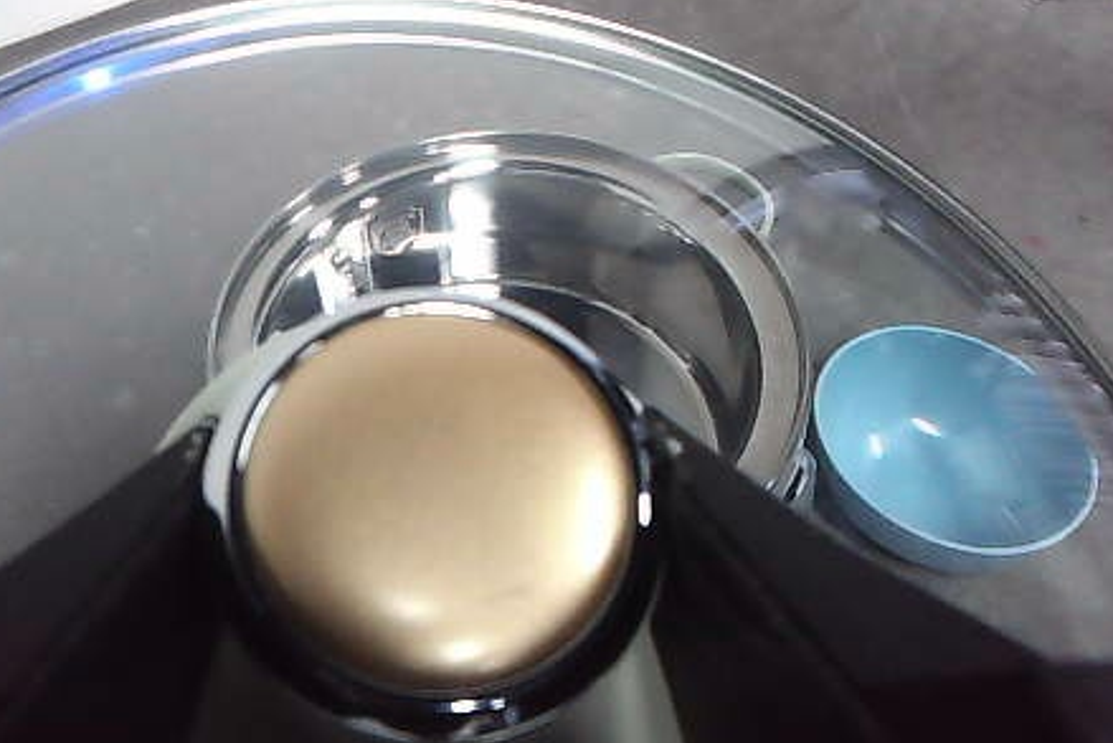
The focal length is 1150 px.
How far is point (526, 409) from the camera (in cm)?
10.9
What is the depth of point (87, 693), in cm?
9.2
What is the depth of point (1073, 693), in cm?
5.9
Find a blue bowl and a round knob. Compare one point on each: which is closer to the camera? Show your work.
Blue bowl: pixel (962, 467), depth ≈ 54.0 cm
Round knob: pixel (439, 493), depth ≈ 10.4 cm
Depths: 10.4 < 54.0
Answer: round knob
